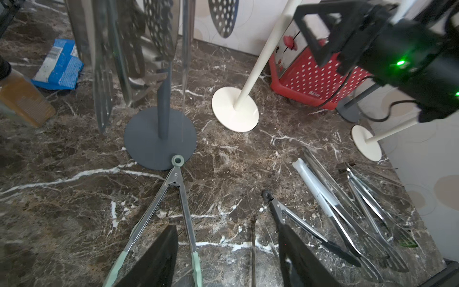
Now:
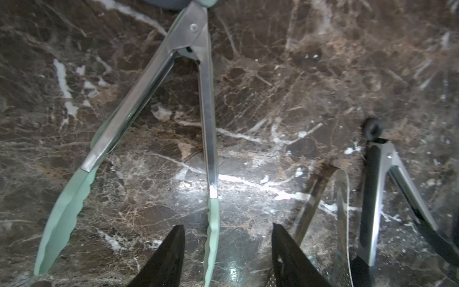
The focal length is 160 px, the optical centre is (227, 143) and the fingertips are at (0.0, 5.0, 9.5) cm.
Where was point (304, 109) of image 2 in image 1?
[231, 194]
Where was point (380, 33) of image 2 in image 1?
[250, 157]
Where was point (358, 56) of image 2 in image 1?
[245, 167]
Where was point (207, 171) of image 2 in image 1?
[189, 242]
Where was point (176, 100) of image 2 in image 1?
[168, 206]
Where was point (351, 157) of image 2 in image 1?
[264, 212]
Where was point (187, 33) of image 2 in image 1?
[173, 177]
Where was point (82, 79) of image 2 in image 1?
[123, 207]
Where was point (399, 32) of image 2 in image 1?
[257, 156]
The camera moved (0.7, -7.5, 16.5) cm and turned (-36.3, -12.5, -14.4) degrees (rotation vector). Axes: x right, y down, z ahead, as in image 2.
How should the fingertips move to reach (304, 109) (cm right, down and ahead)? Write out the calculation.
In image 1: (231, 194)
Lens distortion: small
Without the rotation = (231, 194) rotated by (36.3, 12.5, 14.4) degrees = (268, 94)
Disparity in x = 268 - 304 = -36 px
Pixels from centre = 268 - 227 = 41 px
Depth = (focal length · move right - pixels from centre · move ahead) / disparity = (160 · 0.7 - 41 · 16.5) / (-36) = (112 - 676.5) / (-36) = -564.5 / (-36) = 15.7 cm
Right of the camera ≈ 7.6 cm
Down from the camera ≈ -3.1 cm
Offset = (right, down, depth) - fingertips = (7.6, -3.1, 15.7) - (0.0, 5.0, 9.5) = (7.6, -8.1, 6.2) cm
Between the fingers? no
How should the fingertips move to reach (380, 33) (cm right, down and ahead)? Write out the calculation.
In image 1: (250, 157)
Lens distortion: small
Without the rotation = (250, 157) rotated by (36.3, 12.5, 14.4) degrees = (305, 56)
Disparity in x = 305 - 380 = -75 px
Pixels from centre = 305 - 227 = 78 px
Depth = (focal length · move right - pixels from centre · move ahead) / disparity = (160 · 0.7 - 78 · 16.5) / (-75) = (112 - 1287) / (-75) = -1175 / (-75) = 15.7 cm
Right of the camera ≈ 15.1 cm
Down from the camera ≈ -10.1 cm
Offset = (right, down, depth) - fingertips = (15.1, -10.1, 15.7) - (0.0, 5.0, 9.5) = (15.1, -15.1, 6.2) cm
Between the fingers? no
